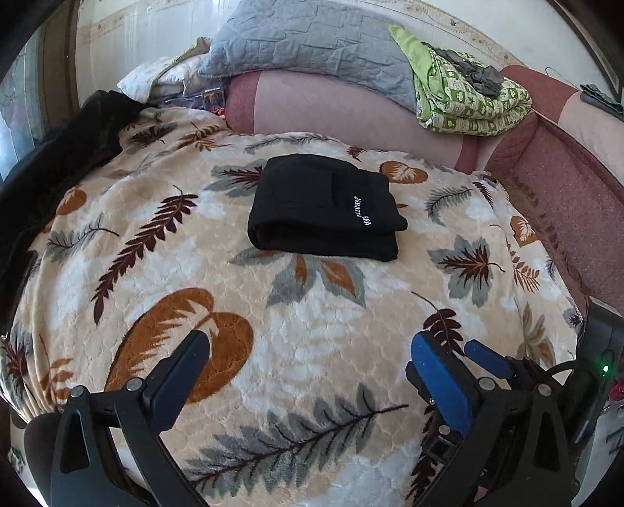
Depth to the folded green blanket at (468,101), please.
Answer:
It's 40.6 cm away.
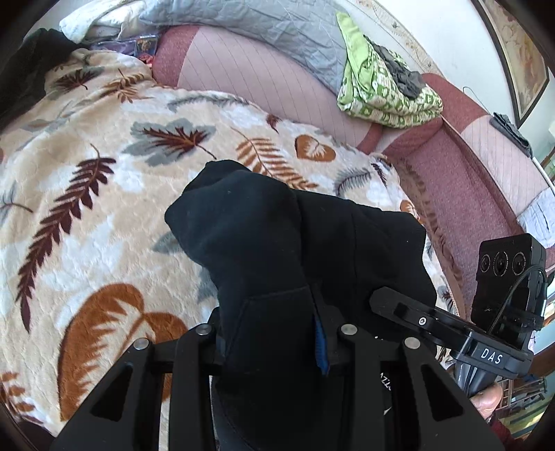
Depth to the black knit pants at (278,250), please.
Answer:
It's 8.8 cm away.
